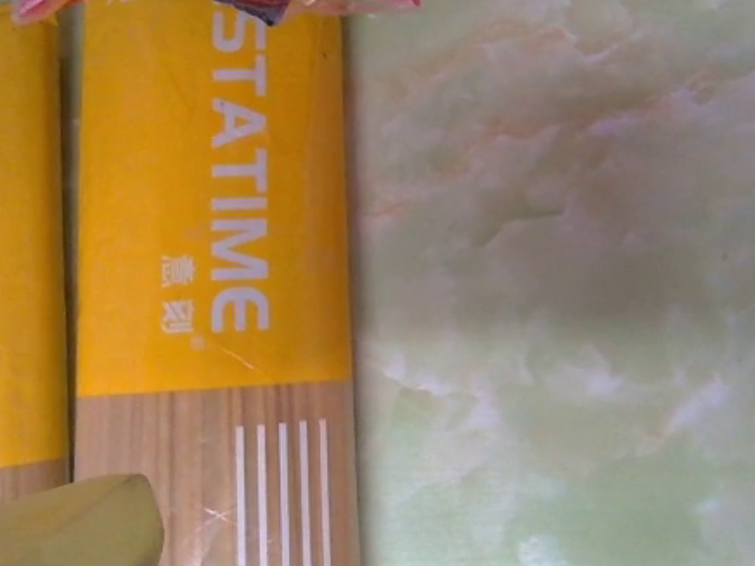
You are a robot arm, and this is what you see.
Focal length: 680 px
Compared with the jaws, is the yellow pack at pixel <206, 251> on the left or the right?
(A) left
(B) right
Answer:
(A)
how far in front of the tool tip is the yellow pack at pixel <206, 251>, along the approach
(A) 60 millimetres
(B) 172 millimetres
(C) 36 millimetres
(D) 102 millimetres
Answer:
(D)
